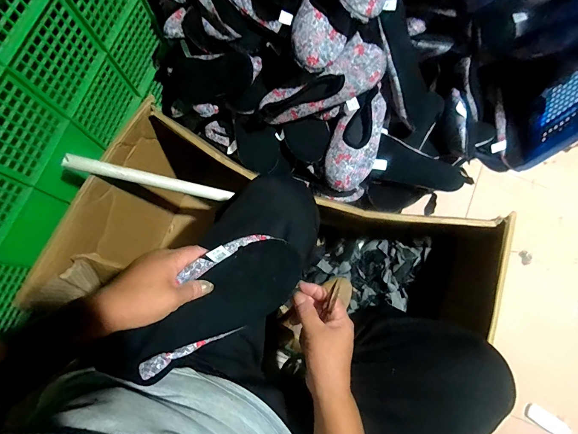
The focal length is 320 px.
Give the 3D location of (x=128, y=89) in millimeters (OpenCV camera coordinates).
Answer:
(-360, -285, 749)

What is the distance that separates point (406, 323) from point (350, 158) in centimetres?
32.8

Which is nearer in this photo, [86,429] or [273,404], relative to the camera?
[86,429]

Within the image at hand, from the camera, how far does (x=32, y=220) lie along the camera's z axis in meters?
0.605

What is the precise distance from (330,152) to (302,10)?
251 millimetres

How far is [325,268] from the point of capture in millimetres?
812

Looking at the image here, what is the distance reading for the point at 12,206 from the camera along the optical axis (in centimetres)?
56.8

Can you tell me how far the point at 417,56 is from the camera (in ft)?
2.345

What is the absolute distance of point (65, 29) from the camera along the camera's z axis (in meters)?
0.574

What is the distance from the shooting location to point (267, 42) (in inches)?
27.69

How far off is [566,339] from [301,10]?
104.6 centimetres

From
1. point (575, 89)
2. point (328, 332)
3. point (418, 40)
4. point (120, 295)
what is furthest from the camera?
point (575, 89)

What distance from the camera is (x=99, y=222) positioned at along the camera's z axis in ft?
2.123

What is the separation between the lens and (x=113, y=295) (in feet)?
1.055

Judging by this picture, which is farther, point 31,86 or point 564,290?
point 564,290

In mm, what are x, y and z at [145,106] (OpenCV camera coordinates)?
(-275, -209, 635)

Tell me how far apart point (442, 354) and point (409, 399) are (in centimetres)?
7.9

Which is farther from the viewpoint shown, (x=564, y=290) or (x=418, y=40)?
(x=564, y=290)

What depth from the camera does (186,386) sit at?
363mm

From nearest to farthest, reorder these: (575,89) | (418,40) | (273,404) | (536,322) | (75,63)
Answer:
(273,404) → (75,63) → (418,40) → (575,89) → (536,322)

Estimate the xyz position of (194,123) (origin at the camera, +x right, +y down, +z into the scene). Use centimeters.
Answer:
(-24.8, -24.4, 87.0)

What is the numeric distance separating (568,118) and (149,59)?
1.027 meters

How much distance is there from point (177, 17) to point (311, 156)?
391 mm
